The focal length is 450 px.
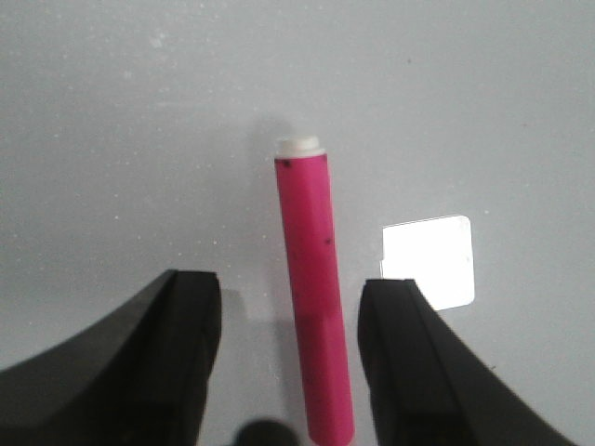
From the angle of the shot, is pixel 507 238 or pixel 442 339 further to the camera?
pixel 507 238

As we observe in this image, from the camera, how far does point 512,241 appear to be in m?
0.158

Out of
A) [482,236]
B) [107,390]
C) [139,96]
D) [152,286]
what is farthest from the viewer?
[482,236]

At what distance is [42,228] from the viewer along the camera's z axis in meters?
0.136

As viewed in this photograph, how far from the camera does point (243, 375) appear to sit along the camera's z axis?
153 millimetres

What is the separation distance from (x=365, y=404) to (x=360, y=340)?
2.56 inches

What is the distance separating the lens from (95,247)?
139 mm

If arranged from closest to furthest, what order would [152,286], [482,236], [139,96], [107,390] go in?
[107,390], [152,286], [139,96], [482,236]

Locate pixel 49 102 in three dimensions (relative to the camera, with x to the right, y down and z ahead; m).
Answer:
(-0.071, -0.028, 0.131)

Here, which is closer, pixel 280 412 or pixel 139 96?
pixel 139 96

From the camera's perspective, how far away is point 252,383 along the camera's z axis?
0.506 feet

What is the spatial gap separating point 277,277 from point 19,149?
0.279 feet

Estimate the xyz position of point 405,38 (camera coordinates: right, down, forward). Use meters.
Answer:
(0.033, -0.051, 0.142)

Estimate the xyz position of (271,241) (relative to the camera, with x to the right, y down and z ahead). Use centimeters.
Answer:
(-0.8, 1.3, 14.7)

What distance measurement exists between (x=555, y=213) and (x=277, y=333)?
104 mm

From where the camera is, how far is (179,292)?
10.5cm

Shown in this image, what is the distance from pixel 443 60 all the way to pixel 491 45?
1.6 cm

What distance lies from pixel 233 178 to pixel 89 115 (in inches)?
1.77

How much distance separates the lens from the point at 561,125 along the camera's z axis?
15.4 centimetres

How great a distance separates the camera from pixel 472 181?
0.153 meters

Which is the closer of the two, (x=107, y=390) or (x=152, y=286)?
(x=107, y=390)

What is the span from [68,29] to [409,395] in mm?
126

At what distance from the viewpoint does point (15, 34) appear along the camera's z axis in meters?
0.127
